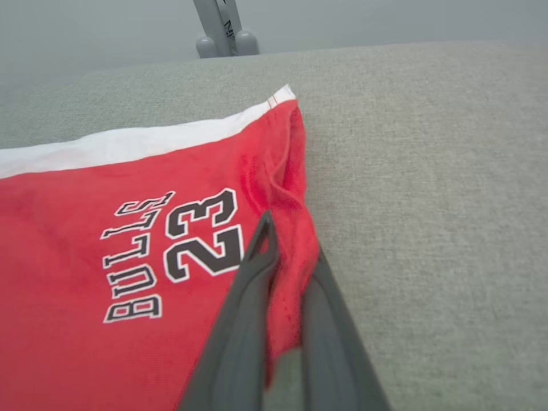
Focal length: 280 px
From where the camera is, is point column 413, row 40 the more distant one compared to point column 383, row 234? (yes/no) yes
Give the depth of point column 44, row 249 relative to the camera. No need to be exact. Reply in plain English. Around 0.13 m.
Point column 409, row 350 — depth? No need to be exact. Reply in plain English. Depth: 0.11 m.
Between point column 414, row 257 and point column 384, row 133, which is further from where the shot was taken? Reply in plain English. Point column 384, row 133.
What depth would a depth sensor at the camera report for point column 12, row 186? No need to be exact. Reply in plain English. Somewhere near 0.15 m.
